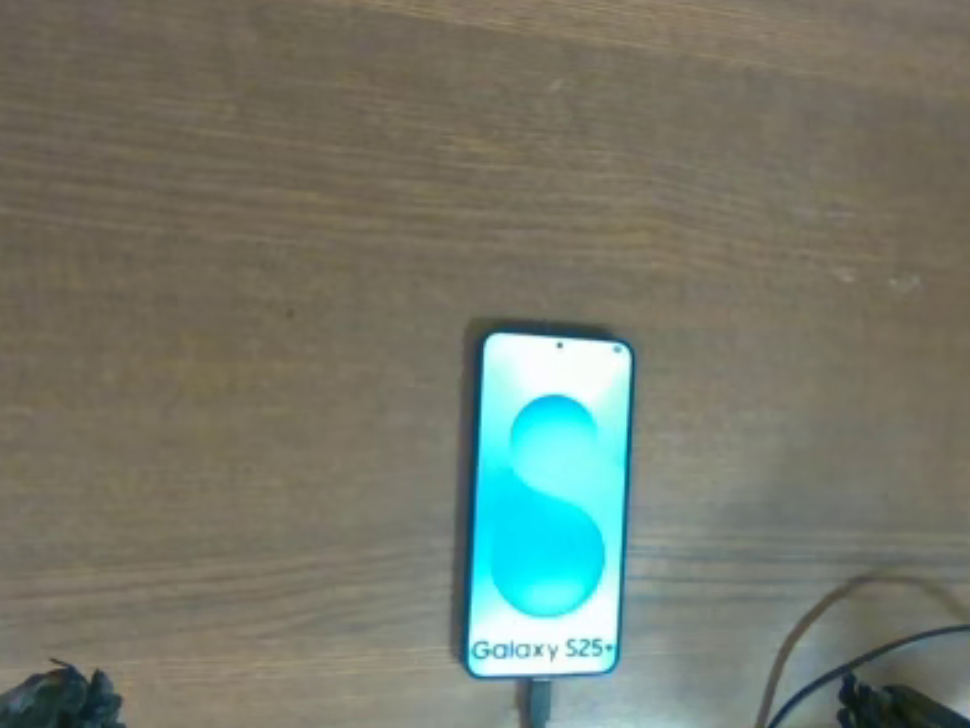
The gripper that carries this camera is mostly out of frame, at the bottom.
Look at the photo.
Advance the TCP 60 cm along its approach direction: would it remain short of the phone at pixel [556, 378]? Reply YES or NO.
NO
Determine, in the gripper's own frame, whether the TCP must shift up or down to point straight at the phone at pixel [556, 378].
Down
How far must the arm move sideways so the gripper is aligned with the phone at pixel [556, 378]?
Right by 2.8 cm
